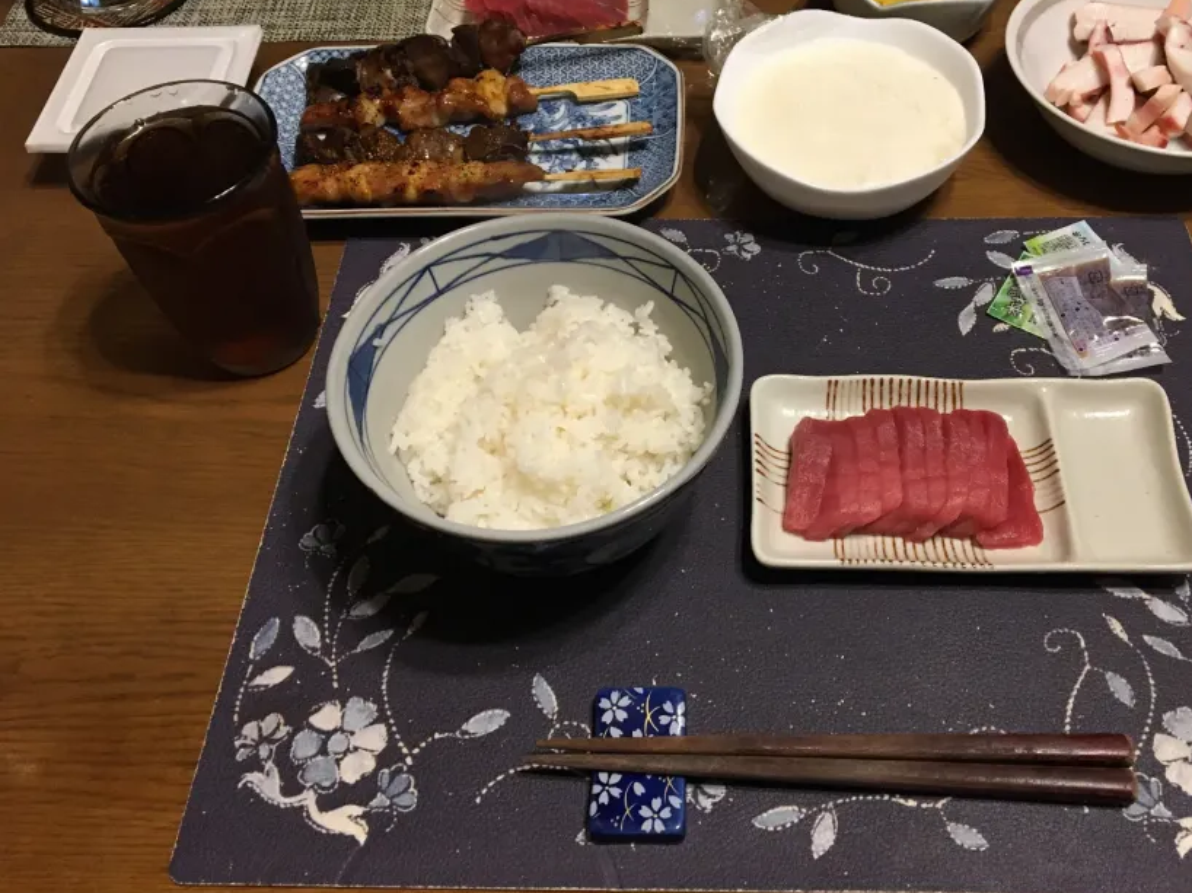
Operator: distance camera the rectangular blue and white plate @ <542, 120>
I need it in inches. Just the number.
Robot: 26.1
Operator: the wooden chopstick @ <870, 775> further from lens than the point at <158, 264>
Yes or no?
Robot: no
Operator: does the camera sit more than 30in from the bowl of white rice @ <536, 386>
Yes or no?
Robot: no
